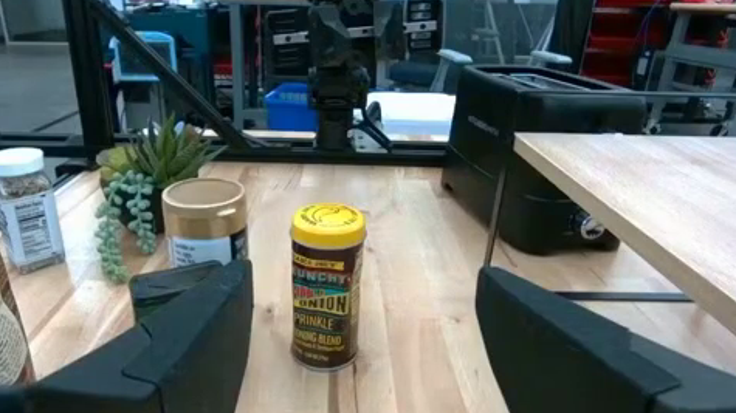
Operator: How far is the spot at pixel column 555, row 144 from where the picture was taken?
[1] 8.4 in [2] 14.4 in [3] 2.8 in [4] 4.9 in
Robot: [2] 14.4 in
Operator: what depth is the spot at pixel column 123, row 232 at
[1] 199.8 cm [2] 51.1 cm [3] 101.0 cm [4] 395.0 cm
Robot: [2] 51.1 cm
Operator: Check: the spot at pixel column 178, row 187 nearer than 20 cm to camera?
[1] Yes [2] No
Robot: [2] No
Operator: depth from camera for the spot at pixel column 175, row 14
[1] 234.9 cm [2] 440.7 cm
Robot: [1] 234.9 cm
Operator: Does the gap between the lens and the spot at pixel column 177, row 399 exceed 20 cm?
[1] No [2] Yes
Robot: [1] No
